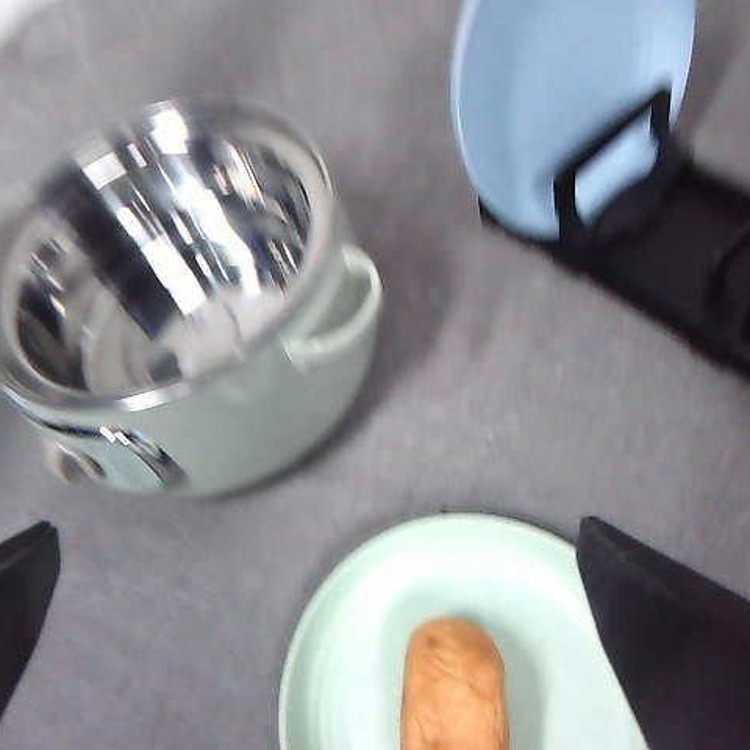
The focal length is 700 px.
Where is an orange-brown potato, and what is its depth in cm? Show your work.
Location: (455, 675)
Edge pixels: (405, 684), (503, 684)
Size in the image = 503 - 405 = 98 px
Actual size ~ 4.7 cm
Depth = focal length * actual size / size in the image = 700 * 4.7 / 98 = 33.6 cm
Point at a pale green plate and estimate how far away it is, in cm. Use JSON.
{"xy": [494, 571], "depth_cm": 40.3}
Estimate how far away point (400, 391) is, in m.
0.49
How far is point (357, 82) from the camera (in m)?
0.69
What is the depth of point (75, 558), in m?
0.49
